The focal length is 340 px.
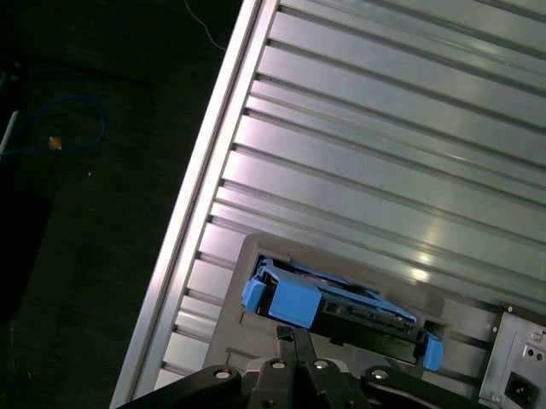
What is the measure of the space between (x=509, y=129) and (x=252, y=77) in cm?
28.3

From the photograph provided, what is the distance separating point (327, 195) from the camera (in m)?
0.356

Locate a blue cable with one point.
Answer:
(102, 119)

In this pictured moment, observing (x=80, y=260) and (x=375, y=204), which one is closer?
(x=375, y=204)

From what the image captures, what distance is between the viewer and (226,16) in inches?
47.65

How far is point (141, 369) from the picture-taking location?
0.352 meters

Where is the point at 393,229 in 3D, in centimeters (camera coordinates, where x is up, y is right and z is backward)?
(-2.2, 12.7, -35.5)

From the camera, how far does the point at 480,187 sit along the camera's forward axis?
358 mm

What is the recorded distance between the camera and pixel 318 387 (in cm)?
9.5

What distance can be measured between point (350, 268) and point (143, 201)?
3.246 feet

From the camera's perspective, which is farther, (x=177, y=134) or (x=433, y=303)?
(x=177, y=134)

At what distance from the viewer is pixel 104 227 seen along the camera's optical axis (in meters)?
1.173

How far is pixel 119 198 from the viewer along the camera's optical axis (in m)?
1.178

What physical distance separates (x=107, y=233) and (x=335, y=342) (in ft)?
3.782

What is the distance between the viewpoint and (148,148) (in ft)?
3.894

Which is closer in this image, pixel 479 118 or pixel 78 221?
pixel 479 118

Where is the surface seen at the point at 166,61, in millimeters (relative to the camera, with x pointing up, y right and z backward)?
(529, -383, -1204)

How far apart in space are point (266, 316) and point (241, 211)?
0.172m
